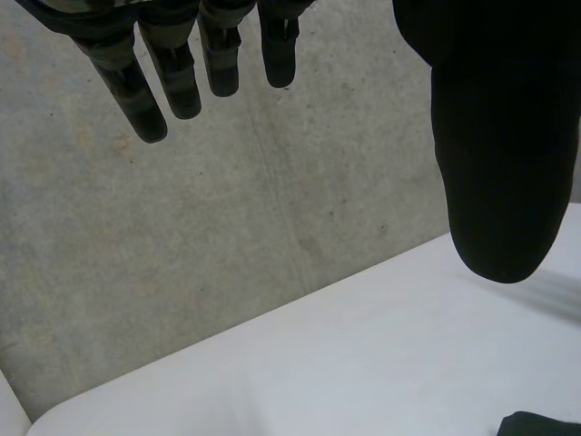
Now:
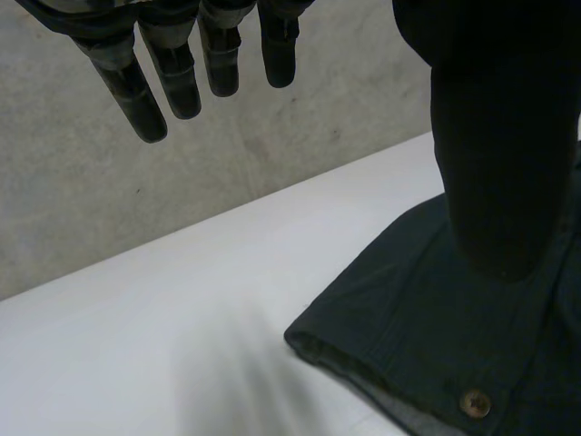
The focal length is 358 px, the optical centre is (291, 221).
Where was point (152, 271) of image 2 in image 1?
[218, 373]
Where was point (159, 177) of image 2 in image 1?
[221, 276]
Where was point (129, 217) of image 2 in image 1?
[192, 314]
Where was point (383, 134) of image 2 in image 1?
[427, 227]
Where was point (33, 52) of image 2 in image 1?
[125, 174]
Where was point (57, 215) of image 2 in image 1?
[129, 314]
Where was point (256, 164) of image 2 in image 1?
[309, 261]
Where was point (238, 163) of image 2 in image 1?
[293, 261]
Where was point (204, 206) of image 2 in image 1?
[261, 302]
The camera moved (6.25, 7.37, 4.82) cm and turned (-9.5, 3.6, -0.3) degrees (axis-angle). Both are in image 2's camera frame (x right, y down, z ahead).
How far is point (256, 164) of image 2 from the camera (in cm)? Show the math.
In image 1: (309, 261)
Lens distortion: small
Without the rotation = (309, 261) rotated by (9.5, -3.6, 0.3) degrees = (286, 201)
Shift in y = 201 − 164 = 37 px
Pixels from centre = 201 − 221 = -20 px
Depth = (focal length × move down − pixels from centre × move ahead) / shift = (358 × 7.37 − (-20) × 4.82) / 37 = (2638.46 − (-96.4)) / 37 = 2734.86 / 37 = 73.9 cm
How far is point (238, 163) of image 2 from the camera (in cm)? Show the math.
In image 1: (293, 261)
Lens distortion: small
Without the rotation = (293, 261) rotated by (9.5, -3.6, 0.3) degrees = (270, 201)
Shift in y = 201 − 163 = 38 px
Pixels from centre = 201 − 221 = -20 px
Depth = (focal length × move down − pixels from centre × move ahead) / shift = (358 × 7.37 − (-20) × 4.82) / 38 = (2638.46 − (-96.4)) / 38 = 2734.86 / 38 = 72.0 cm
